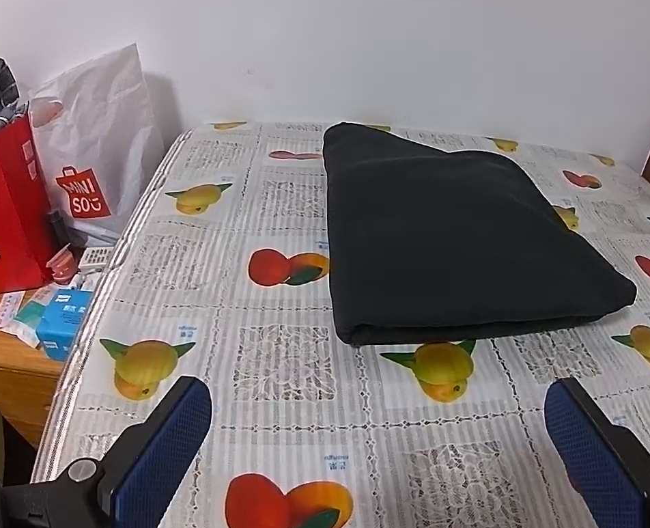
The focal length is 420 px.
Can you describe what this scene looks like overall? A black piece of fabric lies on a table covered with a pale, fruit-patterned cloth, against a plain white wall. To the left is a wooden surface with a white bag, a red bag, a blue box and other small items. Two gripper fingers with blue pads reach in from the bottom of the view.
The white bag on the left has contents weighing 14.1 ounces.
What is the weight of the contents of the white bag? 14.1 ounces
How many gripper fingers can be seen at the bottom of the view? Two
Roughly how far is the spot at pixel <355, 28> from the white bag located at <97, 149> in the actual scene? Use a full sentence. The Euclidean distance from the spot at pixel <355, 28> to the white bag located at <97, 149> measures 445 mm.
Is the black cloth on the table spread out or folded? Folded
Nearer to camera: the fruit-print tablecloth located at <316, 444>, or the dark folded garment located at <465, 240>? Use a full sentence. Between the fruit-print tablecloth located at <316, 444> and the dark folded garment located at <465, 240>, the one closer to the camera is the fruit-print tablecloth.
